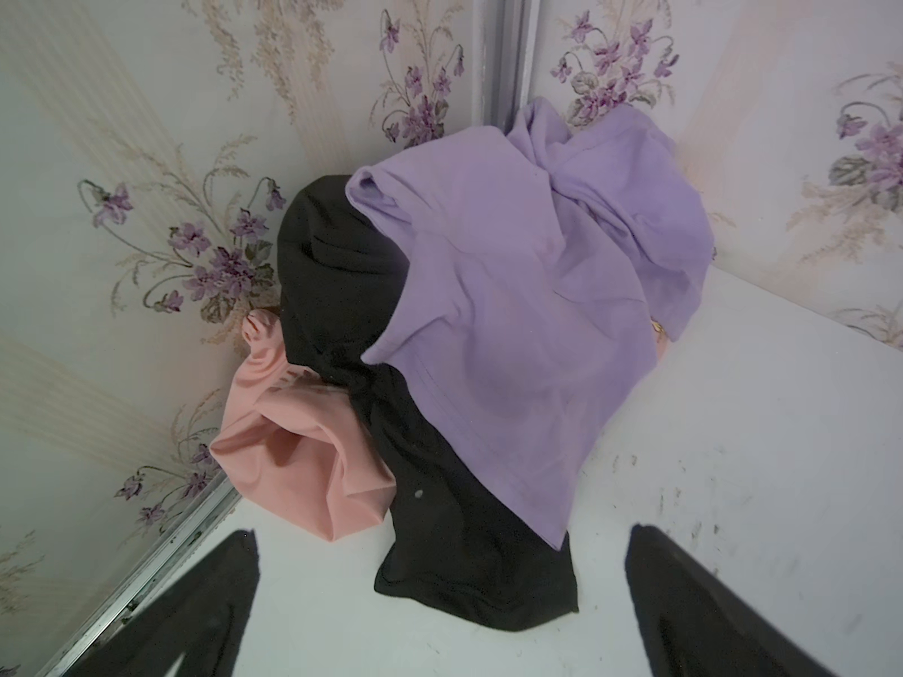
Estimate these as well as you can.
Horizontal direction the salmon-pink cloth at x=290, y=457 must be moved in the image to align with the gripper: right.
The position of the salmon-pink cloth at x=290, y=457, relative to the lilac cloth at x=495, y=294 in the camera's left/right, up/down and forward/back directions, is 147 millimetres left, 110 millimetres down and 8 millimetres forward.
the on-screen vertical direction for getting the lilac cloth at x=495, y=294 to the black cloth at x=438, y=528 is down
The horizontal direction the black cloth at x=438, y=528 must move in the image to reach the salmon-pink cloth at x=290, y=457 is left.
